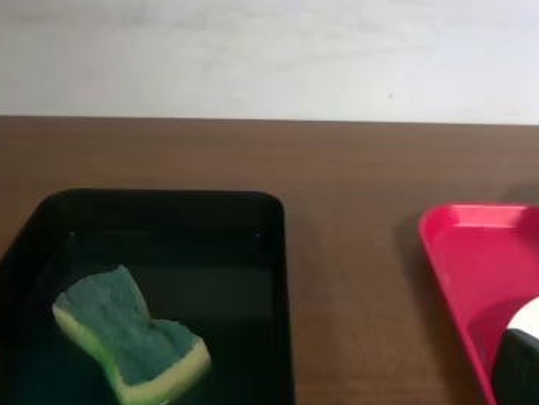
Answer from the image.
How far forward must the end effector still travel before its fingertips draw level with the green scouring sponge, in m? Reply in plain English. To be level with the green scouring sponge, the gripper must still advance 0.132m.
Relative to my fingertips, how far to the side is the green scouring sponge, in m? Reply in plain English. The side-to-side move that centers the gripper on the green scouring sponge is 0.056m left.
